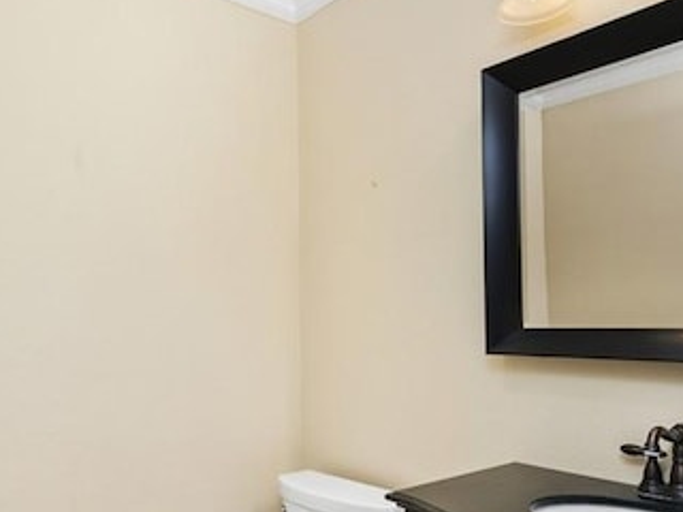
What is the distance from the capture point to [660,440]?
47.6 inches

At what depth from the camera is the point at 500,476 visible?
4.37ft

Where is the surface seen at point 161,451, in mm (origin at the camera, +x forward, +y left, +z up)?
(1778, 550, -593)

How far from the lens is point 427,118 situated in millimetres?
1776

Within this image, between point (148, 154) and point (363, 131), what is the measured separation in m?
0.67

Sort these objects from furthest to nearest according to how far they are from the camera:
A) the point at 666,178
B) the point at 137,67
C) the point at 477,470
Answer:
the point at 137,67 > the point at 477,470 > the point at 666,178

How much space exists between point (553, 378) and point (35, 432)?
1.33 metres

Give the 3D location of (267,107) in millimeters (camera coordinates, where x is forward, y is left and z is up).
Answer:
(2164, 264, 512)

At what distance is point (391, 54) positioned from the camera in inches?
75.0

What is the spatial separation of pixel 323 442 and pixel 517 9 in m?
1.40

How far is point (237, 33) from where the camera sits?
6.91ft

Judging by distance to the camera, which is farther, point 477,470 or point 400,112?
point 400,112

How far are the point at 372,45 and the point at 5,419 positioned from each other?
1.52 m

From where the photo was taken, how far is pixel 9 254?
157 cm

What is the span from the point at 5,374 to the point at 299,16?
1.55m

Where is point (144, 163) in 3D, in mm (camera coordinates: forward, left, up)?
(1836, 600, 275)

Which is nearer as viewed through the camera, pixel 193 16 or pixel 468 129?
pixel 468 129

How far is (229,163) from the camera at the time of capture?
6.69 ft

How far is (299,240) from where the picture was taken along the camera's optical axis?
219 centimetres

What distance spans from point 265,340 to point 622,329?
45.2 inches

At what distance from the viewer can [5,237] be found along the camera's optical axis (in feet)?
5.14

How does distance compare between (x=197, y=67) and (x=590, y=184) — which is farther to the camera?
(x=197, y=67)

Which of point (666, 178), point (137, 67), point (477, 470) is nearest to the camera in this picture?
point (666, 178)
